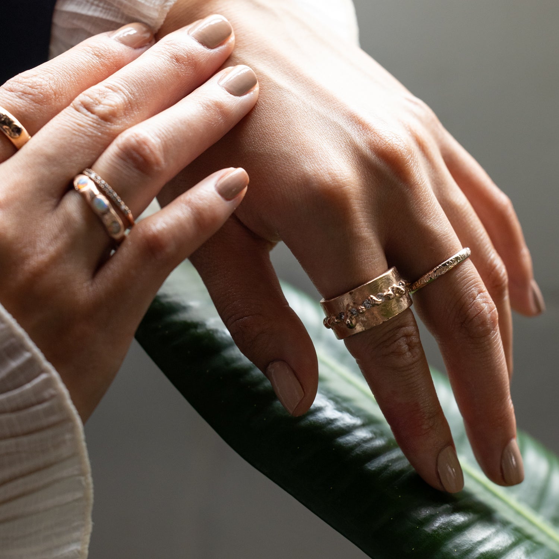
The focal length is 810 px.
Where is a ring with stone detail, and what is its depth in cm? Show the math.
Location: (367, 305)
Edges: (325, 325), (407, 286)
Apparent size = √((407 - 325)² + (325 - 286)²) = 91 px
Actual size ≈ 2.3 cm
Distance from the camera = focal length × actual size / apparent size = 810 × 2.3 / 91 = 20.5 cm
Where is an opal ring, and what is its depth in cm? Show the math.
Location: (100, 207)
Edges: (78, 175), (123, 239)
Apparent size = √((123 - 78)² + (239 - 175)²) = 78 px
Actual size ≈ 1.7 cm
Distance from the camera = focal length × actual size / apparent size = 810 × 1.7 / 78 = 17.7 cm
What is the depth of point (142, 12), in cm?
23.0
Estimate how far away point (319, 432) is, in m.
0.209
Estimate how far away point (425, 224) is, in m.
0.210
